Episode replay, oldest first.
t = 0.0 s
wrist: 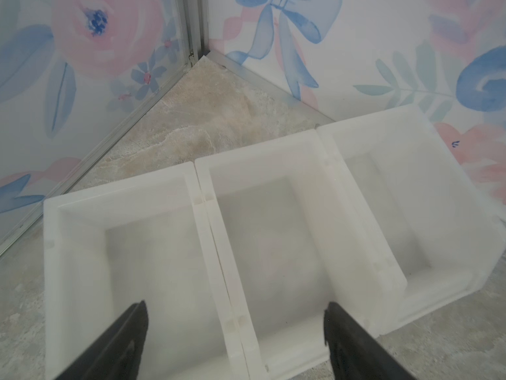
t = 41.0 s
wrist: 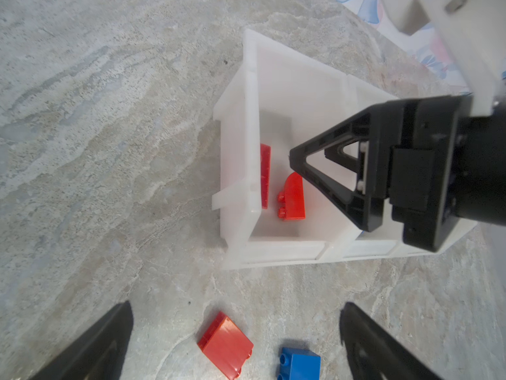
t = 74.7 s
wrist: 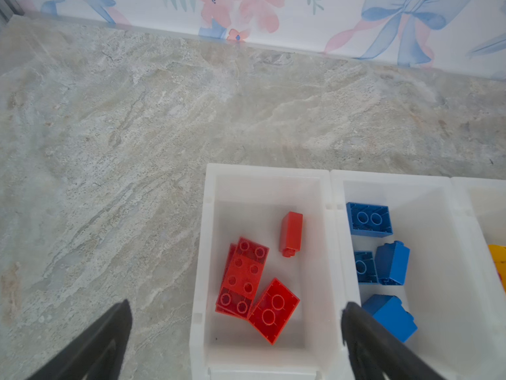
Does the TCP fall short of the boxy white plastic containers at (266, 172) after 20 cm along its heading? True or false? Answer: false
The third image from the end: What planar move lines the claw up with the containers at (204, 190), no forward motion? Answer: Jog 2.4 cm to the left and 0.2 cm up.
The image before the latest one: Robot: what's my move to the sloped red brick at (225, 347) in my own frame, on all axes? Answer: The sloped red brick at (225, 347) is 0.8 cm to the left, 11.0 cm down and 5.0 cm forward.
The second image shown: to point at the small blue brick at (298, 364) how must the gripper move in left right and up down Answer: Slide 6.3 cm to the right and 15.2 cm down.
